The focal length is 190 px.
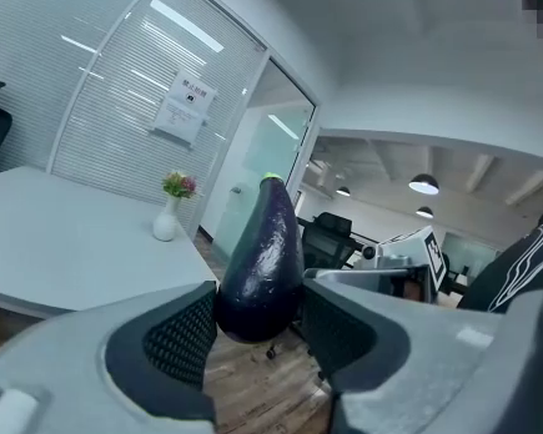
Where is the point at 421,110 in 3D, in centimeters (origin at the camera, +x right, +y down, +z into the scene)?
(146.8, -97.7, 136.6)

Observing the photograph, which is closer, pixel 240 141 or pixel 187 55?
pixel 187 55

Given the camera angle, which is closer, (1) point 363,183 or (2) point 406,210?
(2) point 406,210

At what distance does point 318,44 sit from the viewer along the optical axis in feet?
5.66

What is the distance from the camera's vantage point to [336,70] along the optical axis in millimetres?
2071

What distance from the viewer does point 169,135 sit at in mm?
1154

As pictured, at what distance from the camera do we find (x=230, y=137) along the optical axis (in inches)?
57.70

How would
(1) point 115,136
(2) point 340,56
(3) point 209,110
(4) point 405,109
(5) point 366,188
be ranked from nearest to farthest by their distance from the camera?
1. (1) point 115,136
2. (3) point 209,110
3. (4) point 405,109
4. (2) point 340,56
5. (5) point 366,188

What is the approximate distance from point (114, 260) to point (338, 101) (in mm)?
2617

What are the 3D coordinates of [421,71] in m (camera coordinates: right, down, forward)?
(1.677, -1.519, 1.376)

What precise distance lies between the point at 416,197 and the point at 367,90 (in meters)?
3.94

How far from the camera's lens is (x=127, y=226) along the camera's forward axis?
2.362 feet

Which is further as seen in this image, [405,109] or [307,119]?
[307,119]

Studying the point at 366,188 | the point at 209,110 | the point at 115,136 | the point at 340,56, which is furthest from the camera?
the point at 366,188

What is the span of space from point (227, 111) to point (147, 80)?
0.66 metres

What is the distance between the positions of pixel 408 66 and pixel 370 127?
38.58 inches

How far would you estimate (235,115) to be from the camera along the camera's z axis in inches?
56.30

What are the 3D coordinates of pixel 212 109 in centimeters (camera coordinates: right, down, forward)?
(-46.5, -84.6, 129.2)

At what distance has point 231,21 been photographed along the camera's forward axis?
1070 millimetres

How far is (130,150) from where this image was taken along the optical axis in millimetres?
1017

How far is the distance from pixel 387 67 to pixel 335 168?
3.63 meters

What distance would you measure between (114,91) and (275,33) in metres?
1.57

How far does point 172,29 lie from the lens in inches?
33.32
